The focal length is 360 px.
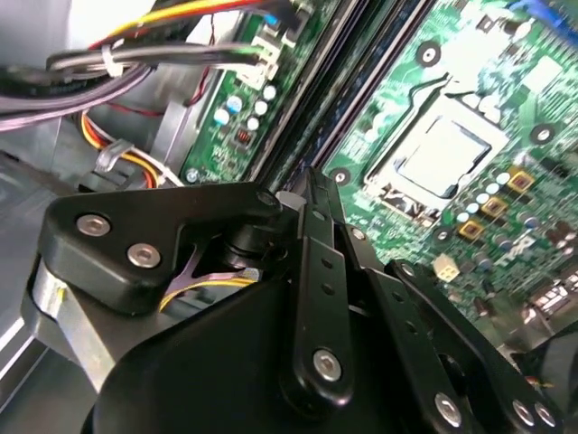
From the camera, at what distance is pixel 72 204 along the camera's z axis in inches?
3.01

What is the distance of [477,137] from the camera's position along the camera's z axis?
18.1 cm

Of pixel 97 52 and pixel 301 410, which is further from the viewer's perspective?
pixel 97 52

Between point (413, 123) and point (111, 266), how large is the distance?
6.29 inches

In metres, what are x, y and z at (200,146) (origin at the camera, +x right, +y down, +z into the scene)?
(-0.049, -0.038, 0.202)

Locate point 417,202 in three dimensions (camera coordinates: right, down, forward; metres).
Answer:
(0.074, -0.006, 0.205)

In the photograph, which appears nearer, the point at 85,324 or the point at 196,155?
the point at 85,324

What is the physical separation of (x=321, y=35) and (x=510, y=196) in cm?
13.8

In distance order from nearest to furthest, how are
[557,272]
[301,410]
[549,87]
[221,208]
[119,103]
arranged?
[301,410] → [221,208] → [549,87] → [119,103] → [557,272]

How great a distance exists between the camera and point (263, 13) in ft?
0.42

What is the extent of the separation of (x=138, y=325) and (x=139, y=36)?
0.339 ft

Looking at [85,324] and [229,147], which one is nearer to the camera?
[85,324]

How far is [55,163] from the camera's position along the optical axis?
6.60 inches

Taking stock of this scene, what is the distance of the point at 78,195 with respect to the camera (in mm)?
80

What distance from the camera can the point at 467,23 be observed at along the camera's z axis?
0.522 ft

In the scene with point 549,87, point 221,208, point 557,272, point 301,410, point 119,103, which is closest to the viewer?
point 301,410

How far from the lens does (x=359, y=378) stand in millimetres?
75

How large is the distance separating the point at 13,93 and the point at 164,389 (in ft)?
0.39

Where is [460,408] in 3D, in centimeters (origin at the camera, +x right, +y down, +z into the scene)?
(3.3, 3.7, 6.8)

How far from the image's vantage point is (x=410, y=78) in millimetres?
173

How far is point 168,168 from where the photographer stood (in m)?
0.20

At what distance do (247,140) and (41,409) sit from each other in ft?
0.57

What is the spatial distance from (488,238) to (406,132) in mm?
91
